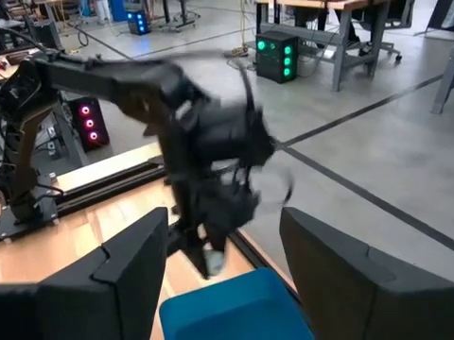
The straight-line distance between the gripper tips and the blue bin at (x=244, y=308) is 17.7 inches.
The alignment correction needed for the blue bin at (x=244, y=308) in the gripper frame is 2.4 inches to the right and 13.2 inches down.
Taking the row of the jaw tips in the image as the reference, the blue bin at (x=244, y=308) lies below it.
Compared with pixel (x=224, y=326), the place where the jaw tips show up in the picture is higher.
